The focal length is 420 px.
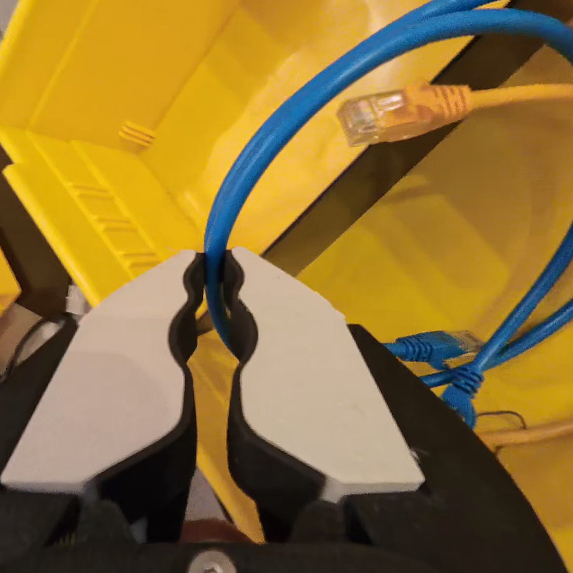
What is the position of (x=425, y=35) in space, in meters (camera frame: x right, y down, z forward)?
(0.033, -0.064, 0.115)

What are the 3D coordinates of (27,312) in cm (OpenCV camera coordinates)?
(-23.2, 2.4, 33.7)

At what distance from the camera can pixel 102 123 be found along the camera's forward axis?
22.7cm

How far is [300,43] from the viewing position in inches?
8.86

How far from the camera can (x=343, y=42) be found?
218 millimetres

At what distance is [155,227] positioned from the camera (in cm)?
22.4

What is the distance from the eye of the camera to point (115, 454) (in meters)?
0.06

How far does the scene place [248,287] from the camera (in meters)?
0.11

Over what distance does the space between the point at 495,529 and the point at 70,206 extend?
0.629 ft

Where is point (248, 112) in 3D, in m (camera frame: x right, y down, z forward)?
(-0.025, -0.098, 0.238)

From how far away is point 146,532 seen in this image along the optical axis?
22.1cm

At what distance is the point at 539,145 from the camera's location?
19.8 cm

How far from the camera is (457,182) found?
0.685ft

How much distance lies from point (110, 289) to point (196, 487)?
180 mm
